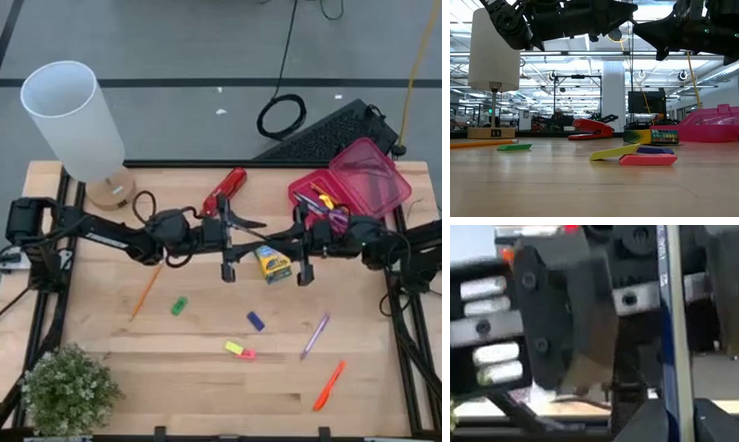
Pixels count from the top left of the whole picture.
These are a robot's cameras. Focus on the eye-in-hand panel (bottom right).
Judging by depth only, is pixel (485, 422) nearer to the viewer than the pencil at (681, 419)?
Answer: No
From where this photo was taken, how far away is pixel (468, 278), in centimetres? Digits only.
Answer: 19.2
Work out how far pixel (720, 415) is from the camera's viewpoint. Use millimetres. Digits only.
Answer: 91
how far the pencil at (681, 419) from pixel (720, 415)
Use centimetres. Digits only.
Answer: 0.9
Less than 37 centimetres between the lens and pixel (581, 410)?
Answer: No
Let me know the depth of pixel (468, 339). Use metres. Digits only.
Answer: 0.190
